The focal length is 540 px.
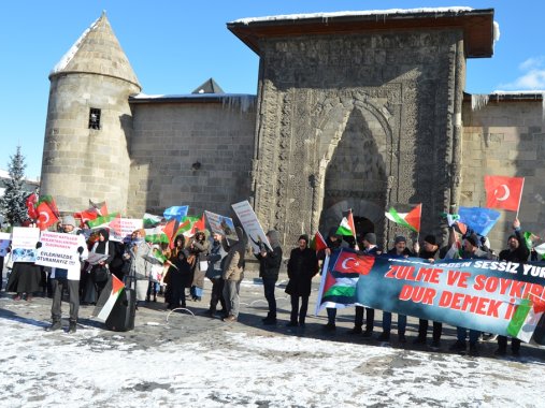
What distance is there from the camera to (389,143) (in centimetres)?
1804

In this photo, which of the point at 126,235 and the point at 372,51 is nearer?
the point at 126,235

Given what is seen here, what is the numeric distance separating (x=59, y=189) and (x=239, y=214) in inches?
530

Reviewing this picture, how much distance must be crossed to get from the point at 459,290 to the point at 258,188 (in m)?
11.7

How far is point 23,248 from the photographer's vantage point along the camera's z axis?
8950 mm

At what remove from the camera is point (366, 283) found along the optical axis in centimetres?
849

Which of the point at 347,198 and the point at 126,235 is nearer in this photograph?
the point at 126,235

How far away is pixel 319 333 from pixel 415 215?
2717 mm

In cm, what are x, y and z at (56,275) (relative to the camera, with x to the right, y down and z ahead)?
(-320, 106, 822)

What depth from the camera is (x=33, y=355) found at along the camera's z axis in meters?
6.44

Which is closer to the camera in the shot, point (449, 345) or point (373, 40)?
point (449, 345)

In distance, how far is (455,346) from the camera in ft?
25.9

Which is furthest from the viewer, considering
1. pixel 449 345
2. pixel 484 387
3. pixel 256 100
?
pixel 256 100

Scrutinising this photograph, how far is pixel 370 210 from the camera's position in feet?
60.6

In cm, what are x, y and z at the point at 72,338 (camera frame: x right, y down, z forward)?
(-271, 183, 751)

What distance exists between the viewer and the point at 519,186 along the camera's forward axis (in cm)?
892

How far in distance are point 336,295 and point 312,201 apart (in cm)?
997

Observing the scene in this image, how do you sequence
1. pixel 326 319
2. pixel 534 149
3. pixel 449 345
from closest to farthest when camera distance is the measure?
pixel 449 345, pixel 326 319, pixel 534 149

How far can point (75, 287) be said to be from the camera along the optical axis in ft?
26.6

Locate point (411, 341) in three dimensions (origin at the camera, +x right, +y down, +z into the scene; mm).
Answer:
(2150, 2141, 8308)

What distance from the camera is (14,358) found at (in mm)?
6301

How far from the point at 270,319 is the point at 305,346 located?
6.02ft

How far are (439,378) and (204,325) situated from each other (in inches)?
165
